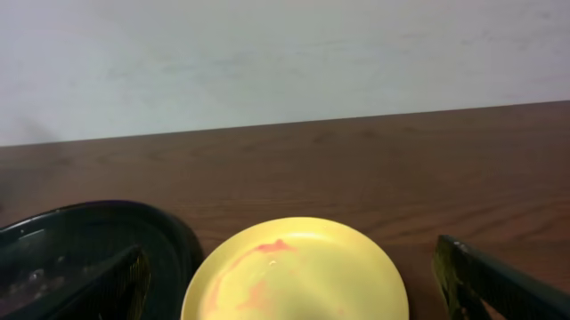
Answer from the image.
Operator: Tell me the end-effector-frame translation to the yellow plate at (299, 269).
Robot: Right by 0.6 inches, down by 5.9 inches, forward by 5.7 inches
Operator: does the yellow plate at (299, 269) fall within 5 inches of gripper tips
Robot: No
